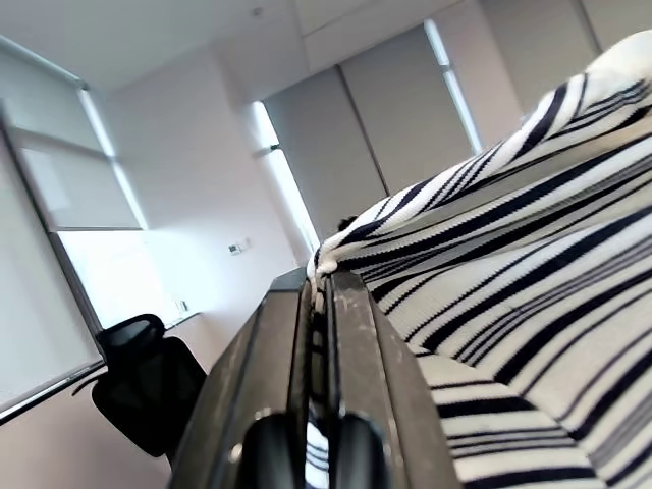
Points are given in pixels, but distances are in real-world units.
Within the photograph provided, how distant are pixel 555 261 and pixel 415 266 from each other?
46mm

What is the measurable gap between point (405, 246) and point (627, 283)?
0.244 feet

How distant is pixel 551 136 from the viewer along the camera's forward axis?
0.313ft

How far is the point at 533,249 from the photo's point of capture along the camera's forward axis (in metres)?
0.100

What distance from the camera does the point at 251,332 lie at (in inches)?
2.57

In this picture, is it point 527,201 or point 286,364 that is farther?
point 527,201

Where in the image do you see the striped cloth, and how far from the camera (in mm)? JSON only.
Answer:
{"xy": [530, 265], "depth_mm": 101}

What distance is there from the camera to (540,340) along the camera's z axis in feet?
0.342

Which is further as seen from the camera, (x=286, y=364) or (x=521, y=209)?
(x=521, y=209)

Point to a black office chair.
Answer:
[143,387]

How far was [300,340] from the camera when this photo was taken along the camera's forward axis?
6.1cm

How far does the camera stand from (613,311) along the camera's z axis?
102 millimetres

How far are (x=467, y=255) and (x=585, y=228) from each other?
0.039 meters

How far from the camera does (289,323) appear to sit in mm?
66

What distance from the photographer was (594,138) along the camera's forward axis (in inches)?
3.72

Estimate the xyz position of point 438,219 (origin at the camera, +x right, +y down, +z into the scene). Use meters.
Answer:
(0.034, -0.013, 0.095)

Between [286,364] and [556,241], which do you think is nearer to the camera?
[286,364]

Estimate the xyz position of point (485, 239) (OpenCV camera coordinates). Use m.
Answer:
(0.051, -0.007, 0.100)

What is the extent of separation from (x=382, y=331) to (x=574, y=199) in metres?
0.087
